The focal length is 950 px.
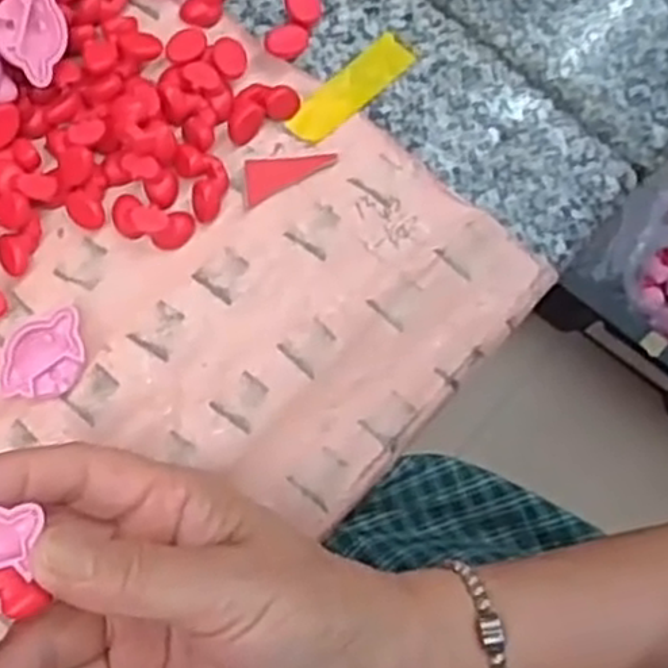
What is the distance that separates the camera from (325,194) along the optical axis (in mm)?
374

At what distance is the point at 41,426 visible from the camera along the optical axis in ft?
1.113

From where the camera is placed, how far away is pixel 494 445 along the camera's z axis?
1.086 meters

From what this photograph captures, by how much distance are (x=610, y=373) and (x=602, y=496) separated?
0.154 m

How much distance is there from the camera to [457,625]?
31.3 centimetres

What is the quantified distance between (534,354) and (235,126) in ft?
2.716

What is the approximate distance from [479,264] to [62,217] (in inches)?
6.37

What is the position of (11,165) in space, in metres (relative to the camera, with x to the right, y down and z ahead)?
(-0.122, -0.064, 0.344)

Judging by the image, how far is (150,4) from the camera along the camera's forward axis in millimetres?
378

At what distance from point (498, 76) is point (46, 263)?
0.199m

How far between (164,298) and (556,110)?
178 mm

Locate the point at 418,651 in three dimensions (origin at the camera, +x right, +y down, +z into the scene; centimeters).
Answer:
(2.3, 9.5, 30.5)

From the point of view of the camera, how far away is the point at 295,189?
37.1 centimetres

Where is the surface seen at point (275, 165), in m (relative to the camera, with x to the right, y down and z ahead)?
(-0.024, -0.066, 0.370)

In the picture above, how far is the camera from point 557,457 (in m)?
1.098

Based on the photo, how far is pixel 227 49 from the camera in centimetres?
36.6

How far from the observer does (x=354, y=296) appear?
368 millimetres
